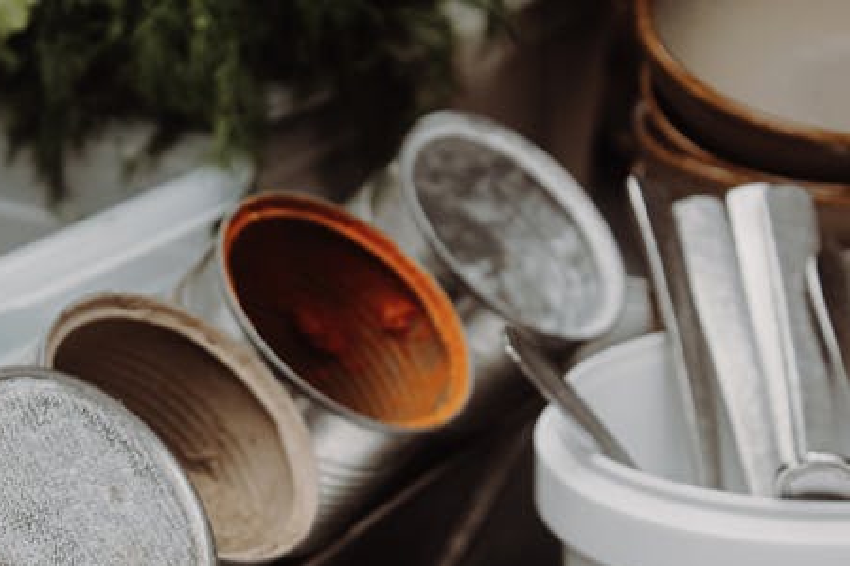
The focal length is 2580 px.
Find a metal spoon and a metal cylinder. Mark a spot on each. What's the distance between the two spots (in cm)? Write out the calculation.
Metal spoon: at (563, 392), depth ≈ 68.3 cm
Metal cylinder: at (27, 565), depth ≈ 59.2 cm
Difference in the image plane ≈ 14.4 cm
Depth difference = 68.3 - 59.2 = 9.1 cm
Straight-line distance = sqrt(difference in the image plane^2 + depth difference^2) = sqrt(14.4^2 + 9.1^2) = 17.0 cm
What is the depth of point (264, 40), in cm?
84.9
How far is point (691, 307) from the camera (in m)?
0.732
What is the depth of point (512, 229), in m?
0.817
